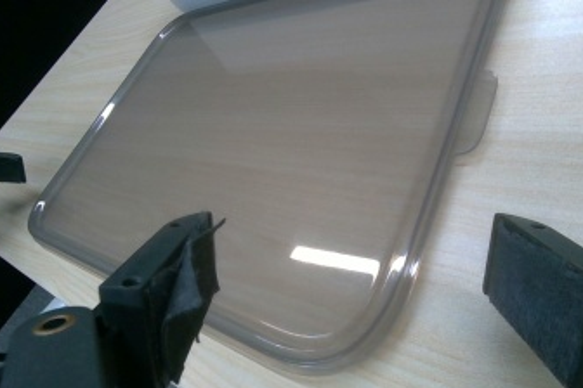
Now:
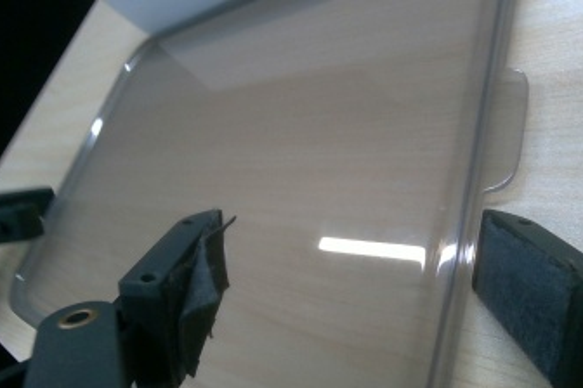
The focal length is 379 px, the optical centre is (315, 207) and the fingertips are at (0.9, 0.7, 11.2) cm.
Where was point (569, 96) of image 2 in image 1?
[532, 92]
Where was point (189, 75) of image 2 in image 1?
[212, 55]
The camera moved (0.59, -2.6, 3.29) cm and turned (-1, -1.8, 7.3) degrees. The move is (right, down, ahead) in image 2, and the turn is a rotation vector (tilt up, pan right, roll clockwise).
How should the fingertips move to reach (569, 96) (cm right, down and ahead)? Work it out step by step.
Same point in image 1: (532, 92)
Lens distortion: small
Corrected for the turn = (532, 92) rotated by (1, 1.8, -7.3) degrees = (532, 54)
Disparity in y = 54 − 96 = -42 px
Pixels from centre = 54 − 207 = -153 px
Depth = (focal length × move down − pixels from centre × move ahead) / disparity = (379 × (-2.6) − (-153) × 3.29) / (-42) = (-985.4 − (-503.37)) / (-42) = -482.03 / (-42) = 11.5 cm
Right of the camera = (x − centre x) × depth / focal length = (569 − 315) × 11.5 / 379 = 7.7 cm
Down from the camera = (y − centre y) × depth / focal length = (96 − 207) × 11.5 / 379 = -3.4 cm
Offset = (right, down, depth) − fingertips = (7.7, -3.4, 11.5) − (0.9, 0.7, 11.2) = (6.8, -4.1, 0.3) cm
Between the fingers? no
